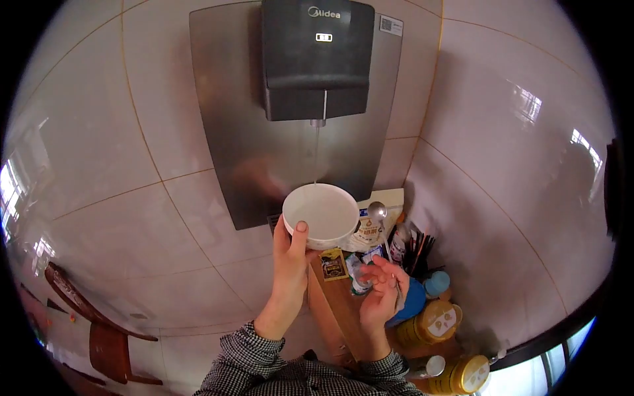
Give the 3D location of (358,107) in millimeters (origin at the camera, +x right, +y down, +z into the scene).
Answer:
(68, -118, 266)

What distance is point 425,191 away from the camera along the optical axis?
62.4 cm

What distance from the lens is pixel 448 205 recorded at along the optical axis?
0.53 metres

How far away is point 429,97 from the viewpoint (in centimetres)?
48.5

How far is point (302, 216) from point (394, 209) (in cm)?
38.5

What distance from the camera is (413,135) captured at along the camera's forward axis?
571 mm

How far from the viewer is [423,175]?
2.015 ft

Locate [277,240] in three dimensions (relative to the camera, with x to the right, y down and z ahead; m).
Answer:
(-0.055, 0.083, 0.327)

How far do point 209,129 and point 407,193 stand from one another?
27.27 inches

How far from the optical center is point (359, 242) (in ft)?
2.35

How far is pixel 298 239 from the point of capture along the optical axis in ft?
0.98

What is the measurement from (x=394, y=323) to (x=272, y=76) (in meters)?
0.64

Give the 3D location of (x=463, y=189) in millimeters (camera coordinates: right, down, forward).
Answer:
(457, -4, 482)

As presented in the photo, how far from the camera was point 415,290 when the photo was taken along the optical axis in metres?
0.48

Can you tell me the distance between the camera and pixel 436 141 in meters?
0.52
